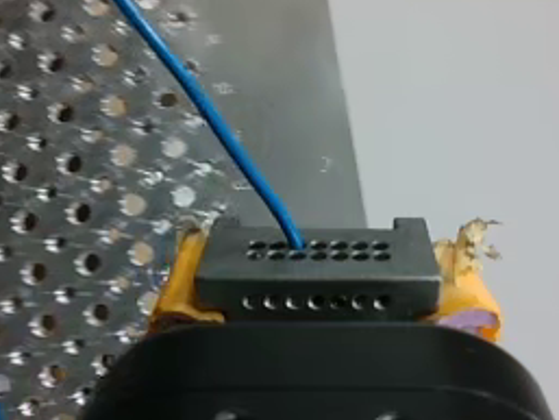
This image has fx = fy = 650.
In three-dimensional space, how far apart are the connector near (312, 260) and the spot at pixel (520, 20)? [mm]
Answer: 218 millimetres
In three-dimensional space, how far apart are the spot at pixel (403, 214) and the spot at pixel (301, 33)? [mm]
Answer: 87 millimetres
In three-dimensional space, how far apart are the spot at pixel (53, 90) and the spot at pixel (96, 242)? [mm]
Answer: 62 millimetres
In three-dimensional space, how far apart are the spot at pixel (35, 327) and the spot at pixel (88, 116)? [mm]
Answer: 85 millimetres
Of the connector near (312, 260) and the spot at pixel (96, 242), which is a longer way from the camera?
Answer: the spot at pixel (96, 242)
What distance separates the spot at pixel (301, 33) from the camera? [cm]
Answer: 27.3 centimetres
